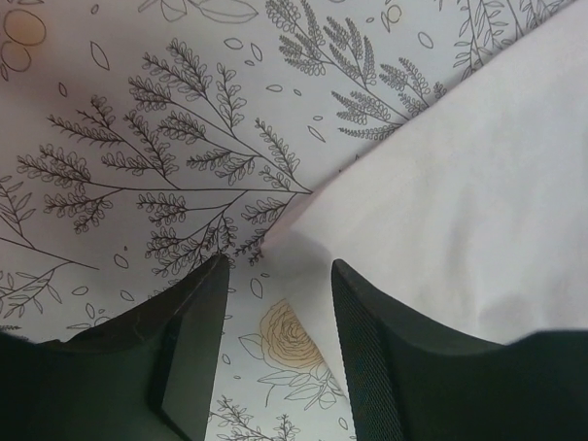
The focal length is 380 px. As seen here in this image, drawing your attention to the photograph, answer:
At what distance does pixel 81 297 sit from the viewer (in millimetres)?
150

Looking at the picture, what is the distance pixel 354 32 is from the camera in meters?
0.144

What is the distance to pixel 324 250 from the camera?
6.51 inches

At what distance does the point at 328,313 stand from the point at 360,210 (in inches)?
1.93

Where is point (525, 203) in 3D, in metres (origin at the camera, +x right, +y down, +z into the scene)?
(0.107, -0.008, 0.179)

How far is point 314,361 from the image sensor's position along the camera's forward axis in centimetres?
17.9

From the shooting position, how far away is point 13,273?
0.467ft

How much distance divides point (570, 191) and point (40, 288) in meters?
0.237

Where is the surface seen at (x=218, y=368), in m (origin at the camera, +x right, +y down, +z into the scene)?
(-0.034, 0.067, 0.170)

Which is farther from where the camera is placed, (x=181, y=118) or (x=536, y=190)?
(x=536, y=190)

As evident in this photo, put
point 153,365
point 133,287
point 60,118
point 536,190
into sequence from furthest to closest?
point 536,190
point 133,287
point 60,118
point 153,365

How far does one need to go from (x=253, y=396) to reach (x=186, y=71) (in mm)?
145

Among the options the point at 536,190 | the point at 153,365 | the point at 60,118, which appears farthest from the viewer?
the point at 536,190

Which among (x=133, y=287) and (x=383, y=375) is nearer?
(x=383, y=375)

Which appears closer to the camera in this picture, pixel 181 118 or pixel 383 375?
pixel 383 375

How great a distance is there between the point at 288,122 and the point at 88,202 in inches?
3.23

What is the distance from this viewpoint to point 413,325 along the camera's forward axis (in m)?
0.083

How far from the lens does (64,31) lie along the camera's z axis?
12.6cm

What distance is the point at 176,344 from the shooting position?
7.9 centimetres

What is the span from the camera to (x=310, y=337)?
0.175 m

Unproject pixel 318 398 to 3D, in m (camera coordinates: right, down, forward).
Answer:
(0.012, 0.087, 0.185)

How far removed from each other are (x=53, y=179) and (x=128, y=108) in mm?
38

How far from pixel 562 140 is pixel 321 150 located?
11.2 cm
